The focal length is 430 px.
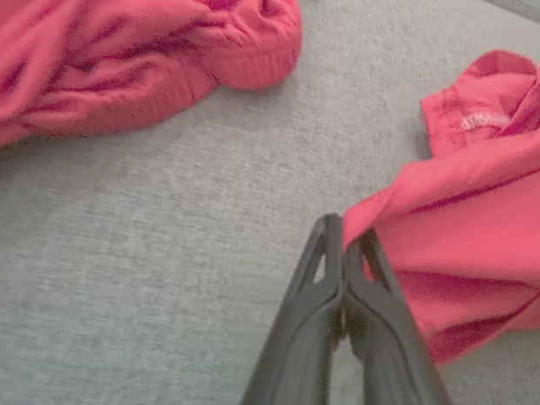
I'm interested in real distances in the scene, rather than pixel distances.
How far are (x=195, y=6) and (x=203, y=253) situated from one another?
0.284ft

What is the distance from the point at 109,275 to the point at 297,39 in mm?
113

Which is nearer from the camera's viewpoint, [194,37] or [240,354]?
[240,354]

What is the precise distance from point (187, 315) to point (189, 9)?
4.05 inches

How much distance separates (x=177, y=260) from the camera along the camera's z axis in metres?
0.141

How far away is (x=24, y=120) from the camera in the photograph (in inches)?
5.02

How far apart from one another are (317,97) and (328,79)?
15 millimetres

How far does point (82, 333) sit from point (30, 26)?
8.9 centimetres

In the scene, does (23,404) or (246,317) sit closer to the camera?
(23,404)

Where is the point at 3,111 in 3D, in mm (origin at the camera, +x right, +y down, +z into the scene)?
(-69, -24, 122)

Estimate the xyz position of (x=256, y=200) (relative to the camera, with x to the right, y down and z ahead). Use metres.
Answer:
(-0.005, -0.001, 0.158)

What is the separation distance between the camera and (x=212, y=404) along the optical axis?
124 mm

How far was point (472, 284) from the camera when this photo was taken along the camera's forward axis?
0.408ft

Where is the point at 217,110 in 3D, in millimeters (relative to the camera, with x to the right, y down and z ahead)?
(-20, -37, 176)

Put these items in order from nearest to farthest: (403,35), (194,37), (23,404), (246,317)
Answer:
(23,404)
(246,317)
(194,37)
(403,35)

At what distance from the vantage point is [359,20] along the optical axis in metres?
0.243

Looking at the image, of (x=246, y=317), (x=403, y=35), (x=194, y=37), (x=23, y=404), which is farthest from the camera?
(x=403, y=35)

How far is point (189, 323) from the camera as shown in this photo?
13.3 centimetres

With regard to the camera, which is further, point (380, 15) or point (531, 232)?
point (380, 15)

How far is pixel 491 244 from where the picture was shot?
118 mm

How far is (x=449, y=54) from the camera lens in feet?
0.811

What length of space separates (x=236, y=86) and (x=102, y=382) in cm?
11.2

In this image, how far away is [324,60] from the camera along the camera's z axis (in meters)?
0.211
